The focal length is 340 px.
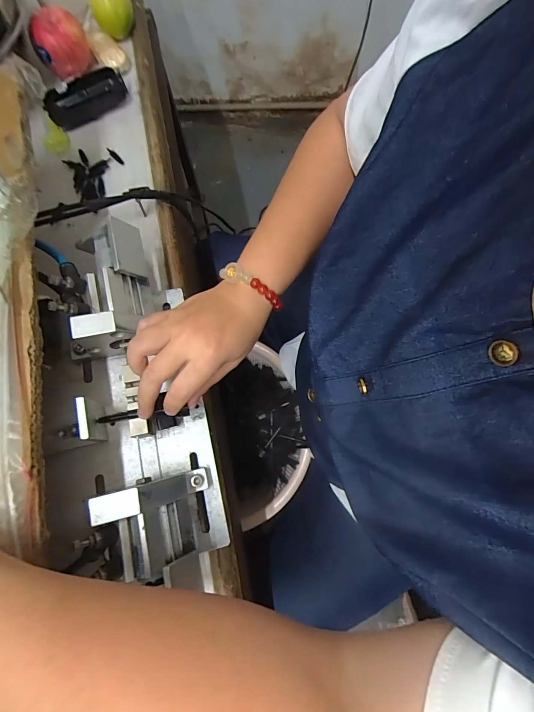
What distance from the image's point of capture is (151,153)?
0.455m

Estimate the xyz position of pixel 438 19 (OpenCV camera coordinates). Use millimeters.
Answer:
(88, -173, 172)

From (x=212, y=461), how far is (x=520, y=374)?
27.3cm

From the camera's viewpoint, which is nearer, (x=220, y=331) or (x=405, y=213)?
(x=405, y=213)

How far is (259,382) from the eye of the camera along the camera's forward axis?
60.4cm

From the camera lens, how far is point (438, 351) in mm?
204

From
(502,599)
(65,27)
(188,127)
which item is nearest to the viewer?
(502,599)

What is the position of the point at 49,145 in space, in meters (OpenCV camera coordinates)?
(-0.305, -0.296, 0.470)

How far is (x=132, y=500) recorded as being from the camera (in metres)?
0.263

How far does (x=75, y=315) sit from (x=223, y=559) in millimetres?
277

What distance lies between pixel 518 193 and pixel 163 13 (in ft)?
4.026

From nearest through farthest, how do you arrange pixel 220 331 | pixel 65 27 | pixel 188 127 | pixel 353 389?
pixel 353 389
pixel 220 331
pixel 65 27
pixel 188 127

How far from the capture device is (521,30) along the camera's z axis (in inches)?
6.29

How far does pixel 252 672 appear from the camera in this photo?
0.577 ft

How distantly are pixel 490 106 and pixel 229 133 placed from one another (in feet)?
4.583

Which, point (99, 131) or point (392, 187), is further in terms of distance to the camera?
point (99, 131)

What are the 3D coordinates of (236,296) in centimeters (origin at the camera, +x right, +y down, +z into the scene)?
(-2.8, -5.5, 31.2)

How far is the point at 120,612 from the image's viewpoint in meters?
0.184

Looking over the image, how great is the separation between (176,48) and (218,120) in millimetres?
269

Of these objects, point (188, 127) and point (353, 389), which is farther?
point (188, 127)

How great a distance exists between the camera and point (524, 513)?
0.506 ft

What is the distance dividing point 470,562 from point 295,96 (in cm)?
144.1

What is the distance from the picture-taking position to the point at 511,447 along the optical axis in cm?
17.7
